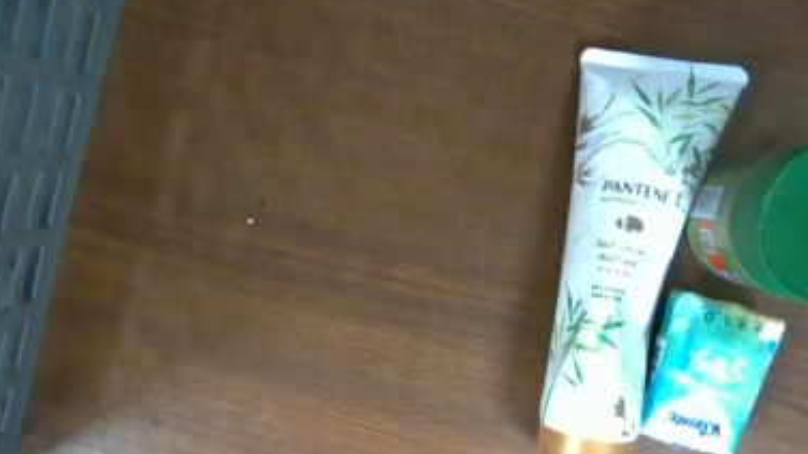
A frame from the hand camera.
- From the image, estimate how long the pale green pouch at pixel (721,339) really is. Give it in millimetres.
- It measures roughly 74 millimetres.
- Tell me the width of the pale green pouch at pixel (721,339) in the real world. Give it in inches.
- Around 2.0 inches across.
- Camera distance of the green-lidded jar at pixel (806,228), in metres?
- Depth: 0.274 metres.
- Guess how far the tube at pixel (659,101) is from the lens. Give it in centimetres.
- About 32.6 centimetres from the camera.
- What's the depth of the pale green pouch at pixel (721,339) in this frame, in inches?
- I'd say 13.2 inches.
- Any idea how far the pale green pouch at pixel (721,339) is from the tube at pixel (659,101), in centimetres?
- I'd say 11.7 centimetres.
